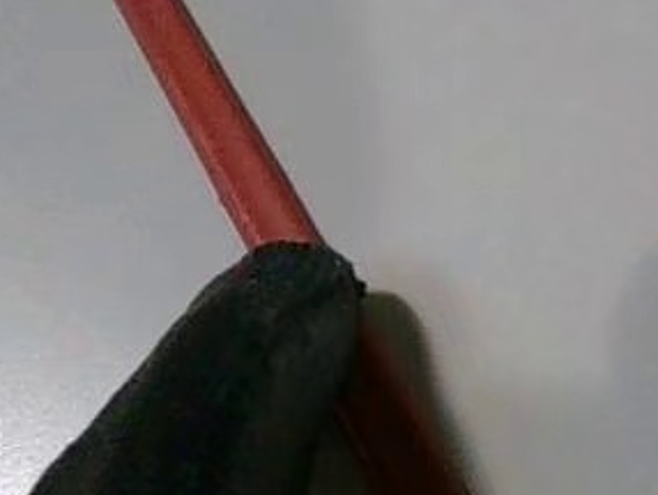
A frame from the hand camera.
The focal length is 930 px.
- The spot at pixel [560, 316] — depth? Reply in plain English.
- Close to 4.2 inches.
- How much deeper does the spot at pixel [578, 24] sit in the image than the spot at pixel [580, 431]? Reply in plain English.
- Looks like 1.1 inches.
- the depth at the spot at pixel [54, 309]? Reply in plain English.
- The camera is 4.7 inches from the spot at pixel [54, 309].
